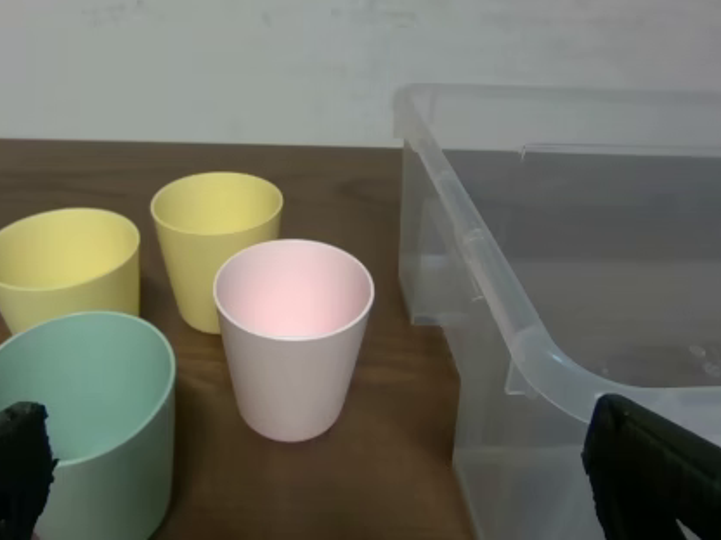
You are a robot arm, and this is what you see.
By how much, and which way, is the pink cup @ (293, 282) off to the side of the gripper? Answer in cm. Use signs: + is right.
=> -0.7
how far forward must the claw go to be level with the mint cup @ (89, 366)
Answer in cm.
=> 12.9
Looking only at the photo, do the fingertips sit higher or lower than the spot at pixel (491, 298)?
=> lower
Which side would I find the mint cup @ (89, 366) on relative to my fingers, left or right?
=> left
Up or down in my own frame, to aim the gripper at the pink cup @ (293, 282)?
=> down
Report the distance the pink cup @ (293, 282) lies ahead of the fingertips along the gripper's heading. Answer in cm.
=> 19.0
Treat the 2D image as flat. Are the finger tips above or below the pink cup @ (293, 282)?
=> below
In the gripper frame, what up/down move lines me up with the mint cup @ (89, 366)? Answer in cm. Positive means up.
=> -9.4
